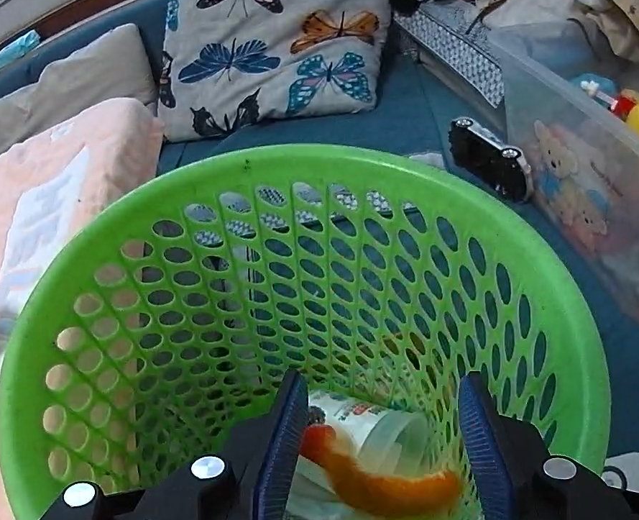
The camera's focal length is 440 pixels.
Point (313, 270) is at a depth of 31.8 cm.
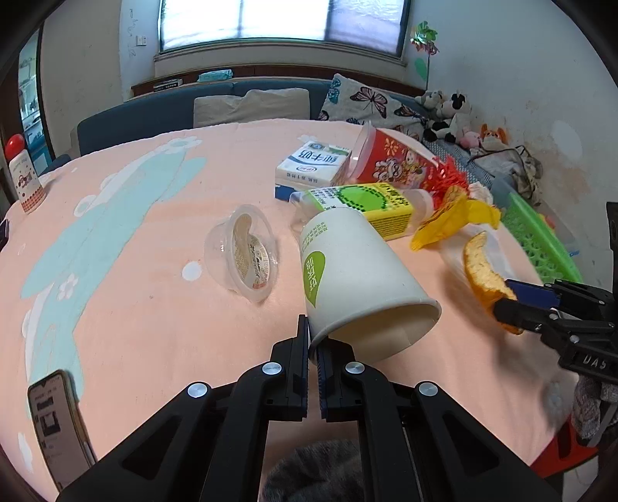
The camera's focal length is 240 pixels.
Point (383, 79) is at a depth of 119.4 cm.
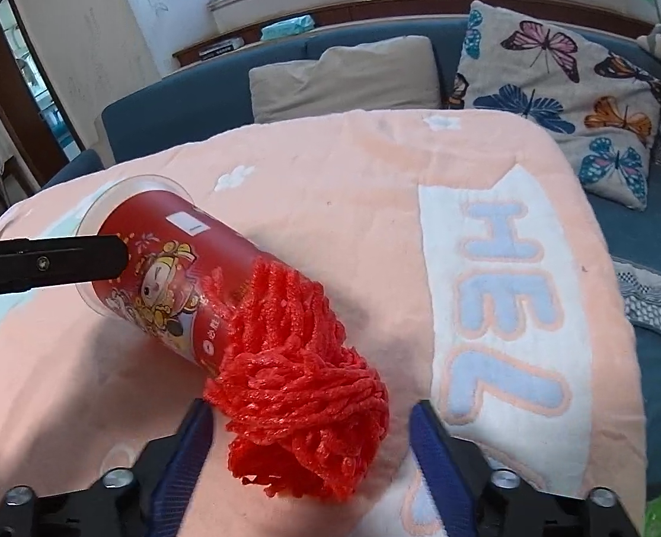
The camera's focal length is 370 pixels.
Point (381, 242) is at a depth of 22.1 cm.
